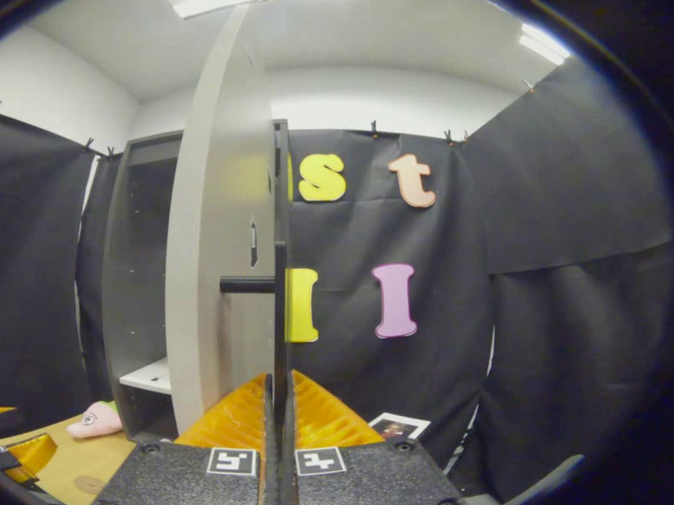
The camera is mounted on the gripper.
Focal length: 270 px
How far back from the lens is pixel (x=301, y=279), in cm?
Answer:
about 82.6 centimetres
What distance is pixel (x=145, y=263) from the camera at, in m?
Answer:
about 0.488 metres
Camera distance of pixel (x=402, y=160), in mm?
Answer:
about 974 millimetres
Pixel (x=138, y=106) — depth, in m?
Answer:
about 1.504 metres
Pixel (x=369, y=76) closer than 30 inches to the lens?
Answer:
no
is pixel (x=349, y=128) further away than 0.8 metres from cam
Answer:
yes
